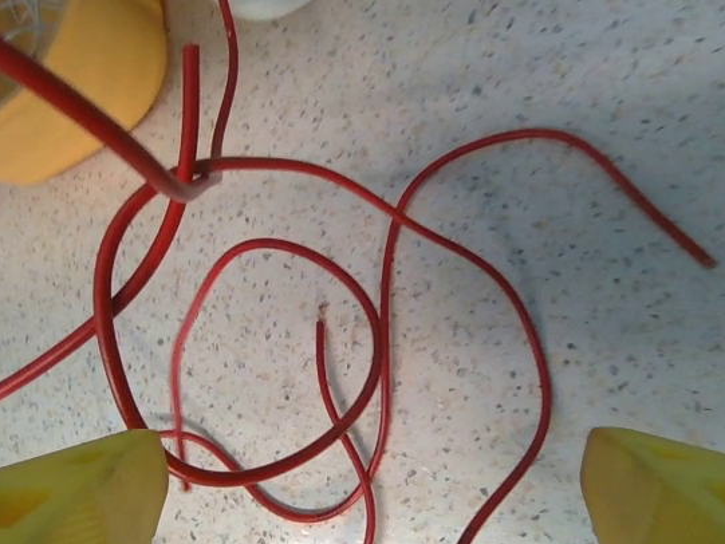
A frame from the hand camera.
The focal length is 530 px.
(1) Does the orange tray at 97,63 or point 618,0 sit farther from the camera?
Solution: The orange tray at 97,63
